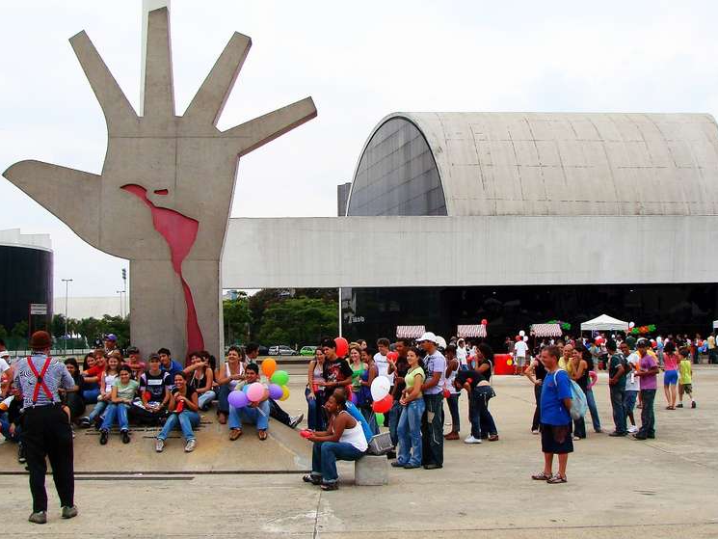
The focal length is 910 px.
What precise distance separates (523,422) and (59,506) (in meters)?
10.3

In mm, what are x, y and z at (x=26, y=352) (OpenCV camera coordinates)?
(-20499, 5110, 55809)

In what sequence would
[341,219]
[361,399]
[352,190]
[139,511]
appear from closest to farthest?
[139,511]
[361,399]
[341,219]
[352,190]

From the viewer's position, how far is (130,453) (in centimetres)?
1181

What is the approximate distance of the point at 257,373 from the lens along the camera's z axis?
12.4 metres

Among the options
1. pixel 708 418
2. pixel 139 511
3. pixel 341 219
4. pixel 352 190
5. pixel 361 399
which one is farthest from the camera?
pixel 352 190

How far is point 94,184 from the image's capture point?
15.0 m

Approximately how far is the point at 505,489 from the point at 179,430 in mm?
4851

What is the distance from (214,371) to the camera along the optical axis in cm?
1402

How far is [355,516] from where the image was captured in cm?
845

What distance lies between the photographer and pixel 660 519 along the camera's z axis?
26.8 feet

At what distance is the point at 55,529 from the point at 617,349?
11.9 m

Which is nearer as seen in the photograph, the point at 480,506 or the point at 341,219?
the point at 480,506

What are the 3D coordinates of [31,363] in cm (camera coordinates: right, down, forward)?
(-309, 89, 853)

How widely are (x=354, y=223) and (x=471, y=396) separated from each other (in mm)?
26968

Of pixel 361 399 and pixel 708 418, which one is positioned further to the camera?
pixel 708 418

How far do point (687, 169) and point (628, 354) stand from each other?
34216mm

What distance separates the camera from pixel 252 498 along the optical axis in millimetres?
9464

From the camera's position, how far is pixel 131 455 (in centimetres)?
1174

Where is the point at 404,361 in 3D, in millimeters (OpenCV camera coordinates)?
(709, 1433, 14191)

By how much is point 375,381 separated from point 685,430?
6.61 metres

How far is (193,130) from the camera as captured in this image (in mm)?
14979

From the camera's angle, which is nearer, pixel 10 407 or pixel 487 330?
pixel 10 407
